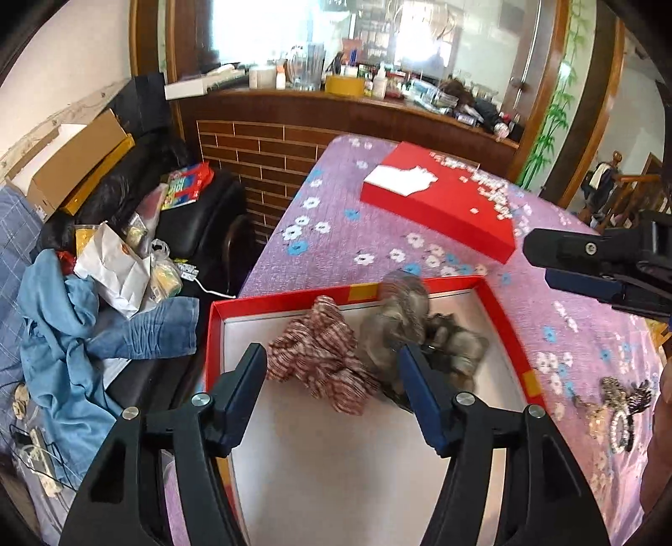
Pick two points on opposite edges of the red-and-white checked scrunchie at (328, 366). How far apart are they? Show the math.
Physical span ~ 5.8 cm
Opposite edges: (311, 394), (345, 321)
Span in the image = sqrt((345 - 311)**2 + (394 - 321)**2) = 81 px
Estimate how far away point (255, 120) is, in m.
0.663
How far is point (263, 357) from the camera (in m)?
0.110
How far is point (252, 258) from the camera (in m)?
1.018
